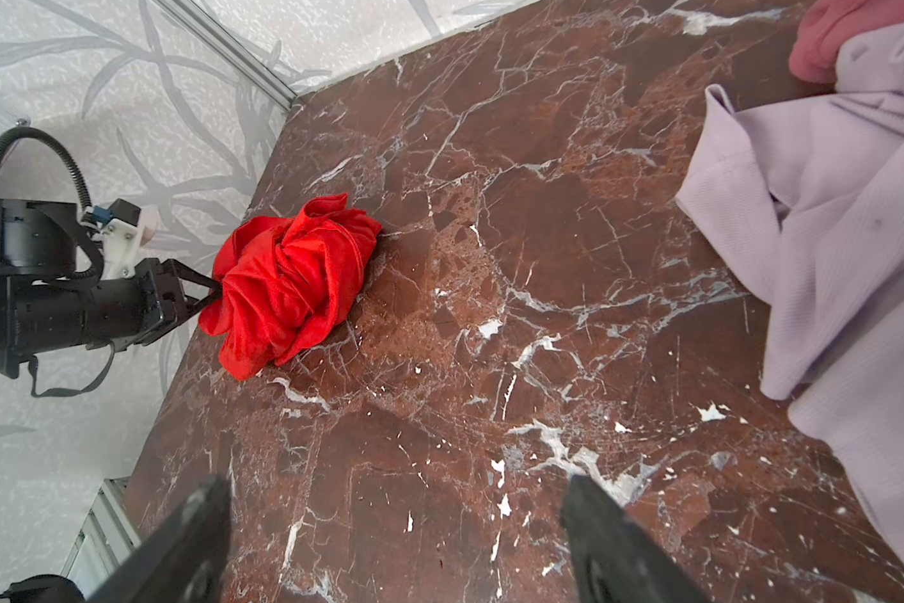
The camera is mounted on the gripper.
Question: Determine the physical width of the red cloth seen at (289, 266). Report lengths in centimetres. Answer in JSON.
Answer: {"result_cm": 24}

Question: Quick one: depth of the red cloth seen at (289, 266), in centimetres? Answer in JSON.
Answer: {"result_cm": 45}

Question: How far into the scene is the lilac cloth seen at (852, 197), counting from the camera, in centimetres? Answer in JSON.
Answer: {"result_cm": 21}

